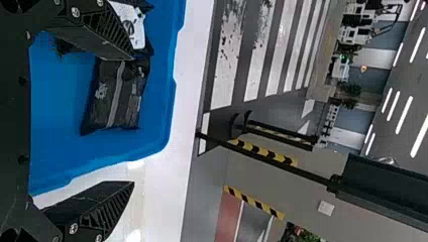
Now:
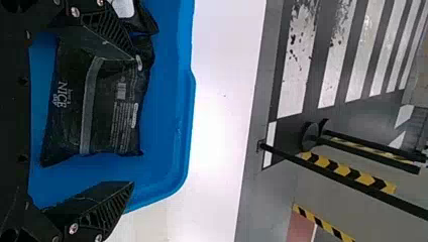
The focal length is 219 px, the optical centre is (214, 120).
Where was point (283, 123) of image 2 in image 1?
[215, 114]
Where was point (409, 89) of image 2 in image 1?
[311, 86]
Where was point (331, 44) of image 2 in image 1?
[254, 47]
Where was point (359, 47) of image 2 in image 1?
[275, 51]
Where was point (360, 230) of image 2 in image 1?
[275, 199]
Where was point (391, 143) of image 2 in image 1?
[299, 130]
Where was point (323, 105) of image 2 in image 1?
[248, 99]
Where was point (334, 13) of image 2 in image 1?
[257, 21]
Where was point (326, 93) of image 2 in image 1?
[250, 88]
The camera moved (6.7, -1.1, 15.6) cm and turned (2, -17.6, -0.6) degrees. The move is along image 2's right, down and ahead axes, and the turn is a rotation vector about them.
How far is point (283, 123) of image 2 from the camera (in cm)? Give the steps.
In image 1: (215, 114)
Lens distortion: small
Without the rotation = (215, 114) rotated by (-2, 17.6, 0.6) degrees = (285, 122)
Parallax in x = 285 - 283 = 2 px, too small to triangulate
Estimated depth: about 192.4 cm
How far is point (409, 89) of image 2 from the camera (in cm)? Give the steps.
In image 1: (311, 86)
Lens distortion: small
Without the rotation = (311, 86) rotated by (-2, 17.6, 0.6) degrees = (407, 89)
Parallax in x = 407 - 409 = -2 px, too small to triangulate
Estimated depth: about 508.1 cm
